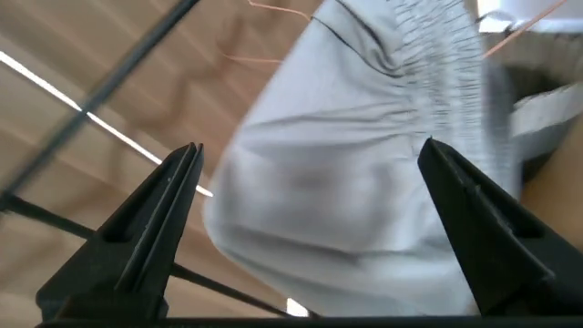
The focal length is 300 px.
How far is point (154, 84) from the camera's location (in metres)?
0.659

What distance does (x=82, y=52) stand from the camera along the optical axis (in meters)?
0.575

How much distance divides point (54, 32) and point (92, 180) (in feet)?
1.021

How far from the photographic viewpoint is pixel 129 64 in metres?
0.442

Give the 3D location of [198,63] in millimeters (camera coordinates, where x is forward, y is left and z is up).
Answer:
(700, 211, 229)

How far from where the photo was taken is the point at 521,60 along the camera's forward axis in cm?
95.1

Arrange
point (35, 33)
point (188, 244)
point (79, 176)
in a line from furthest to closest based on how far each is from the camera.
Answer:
1. point (188, 244)
2. point (79, 176)
3. point (35, 33)

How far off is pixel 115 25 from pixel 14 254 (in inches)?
20.33

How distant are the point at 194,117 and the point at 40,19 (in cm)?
32.9

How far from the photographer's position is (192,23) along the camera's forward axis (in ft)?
2.194

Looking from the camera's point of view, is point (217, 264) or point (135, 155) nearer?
point (135, 155)

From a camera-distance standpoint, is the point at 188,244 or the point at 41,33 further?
the point at 188,244

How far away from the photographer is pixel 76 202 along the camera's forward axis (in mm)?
644

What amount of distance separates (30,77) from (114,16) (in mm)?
188

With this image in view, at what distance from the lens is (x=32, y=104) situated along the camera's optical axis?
21.70 inches

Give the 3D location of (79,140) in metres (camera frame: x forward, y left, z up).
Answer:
(0.600, 0.423, 0.039)

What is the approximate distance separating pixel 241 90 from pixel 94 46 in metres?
0.337

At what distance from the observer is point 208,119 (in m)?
0.758

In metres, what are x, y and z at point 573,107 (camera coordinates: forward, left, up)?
(0.725, -0.703, 0.130)

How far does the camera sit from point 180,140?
0.742 meters

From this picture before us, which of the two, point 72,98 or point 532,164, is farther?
point 532,164

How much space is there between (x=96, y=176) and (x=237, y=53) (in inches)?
17.39

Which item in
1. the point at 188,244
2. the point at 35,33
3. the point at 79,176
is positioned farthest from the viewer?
the point at 188,244
